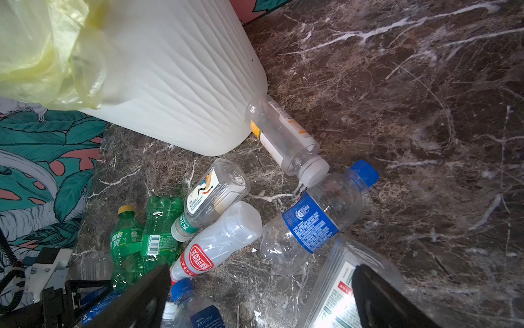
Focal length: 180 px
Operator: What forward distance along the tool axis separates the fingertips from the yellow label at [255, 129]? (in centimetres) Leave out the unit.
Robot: 21.5
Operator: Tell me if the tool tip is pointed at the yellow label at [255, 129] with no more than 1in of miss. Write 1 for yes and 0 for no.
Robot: 1
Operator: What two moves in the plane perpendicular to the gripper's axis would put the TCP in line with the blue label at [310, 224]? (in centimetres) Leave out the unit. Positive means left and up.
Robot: [-5.7, -5.4]
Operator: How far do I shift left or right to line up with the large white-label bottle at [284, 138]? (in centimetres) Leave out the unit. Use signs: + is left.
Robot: -3.6
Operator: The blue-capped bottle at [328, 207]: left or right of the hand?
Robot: right
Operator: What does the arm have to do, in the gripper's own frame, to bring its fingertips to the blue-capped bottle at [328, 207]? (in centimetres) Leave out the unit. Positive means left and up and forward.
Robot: [-7.6, -3.5, 9.7]
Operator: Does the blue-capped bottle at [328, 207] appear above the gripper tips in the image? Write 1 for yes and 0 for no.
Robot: 1
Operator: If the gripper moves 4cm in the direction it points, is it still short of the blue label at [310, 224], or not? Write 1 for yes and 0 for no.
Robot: 1
